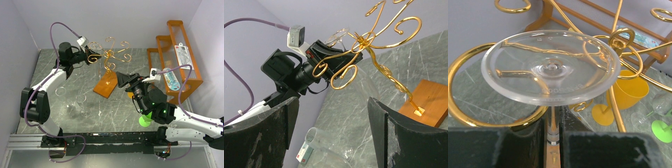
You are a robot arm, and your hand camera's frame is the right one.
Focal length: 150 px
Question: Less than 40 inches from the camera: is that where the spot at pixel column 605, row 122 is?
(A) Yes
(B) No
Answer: (A) Yes

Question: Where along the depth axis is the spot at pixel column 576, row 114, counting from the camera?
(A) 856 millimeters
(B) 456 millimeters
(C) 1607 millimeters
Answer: (B) 456 millimeters

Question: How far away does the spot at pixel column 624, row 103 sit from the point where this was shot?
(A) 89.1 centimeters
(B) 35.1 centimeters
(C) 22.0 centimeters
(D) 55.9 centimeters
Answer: (B) 35.1 centimeters

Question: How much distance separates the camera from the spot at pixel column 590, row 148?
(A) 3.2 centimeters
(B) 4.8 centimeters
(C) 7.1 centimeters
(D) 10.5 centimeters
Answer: (A) 3.2 centimeters

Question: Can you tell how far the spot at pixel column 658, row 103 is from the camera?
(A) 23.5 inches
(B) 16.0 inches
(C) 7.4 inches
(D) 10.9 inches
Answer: (B) 16.0 inches

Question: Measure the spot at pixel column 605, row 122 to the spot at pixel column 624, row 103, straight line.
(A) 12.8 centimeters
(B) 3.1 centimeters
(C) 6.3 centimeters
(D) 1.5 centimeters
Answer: (A) 12.8 centimeters

